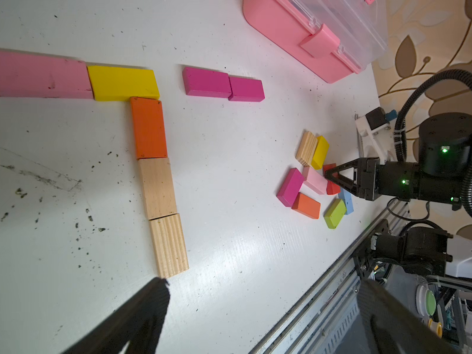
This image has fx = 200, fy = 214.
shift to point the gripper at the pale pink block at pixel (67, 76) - Left by 174mm / up by 83mm
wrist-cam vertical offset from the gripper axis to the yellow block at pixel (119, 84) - Up by 76mm
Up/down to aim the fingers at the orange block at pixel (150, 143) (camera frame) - Up
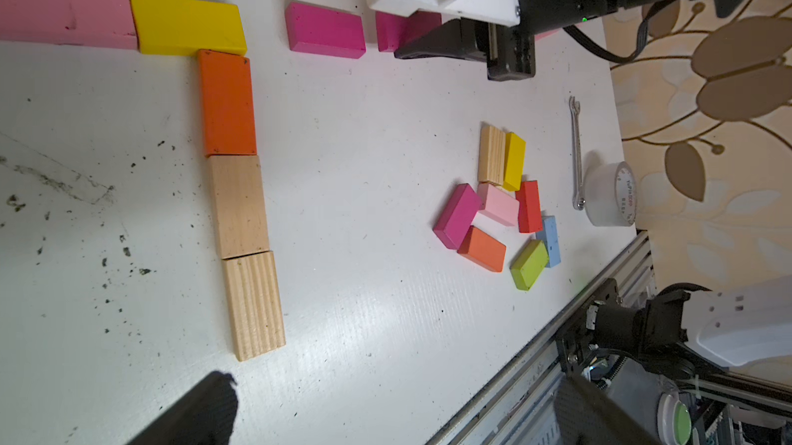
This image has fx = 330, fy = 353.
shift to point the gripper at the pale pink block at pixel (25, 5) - Left by 177mm / up by 94mm
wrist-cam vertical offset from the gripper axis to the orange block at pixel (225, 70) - Up by 62mm
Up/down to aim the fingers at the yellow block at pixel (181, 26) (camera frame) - Up
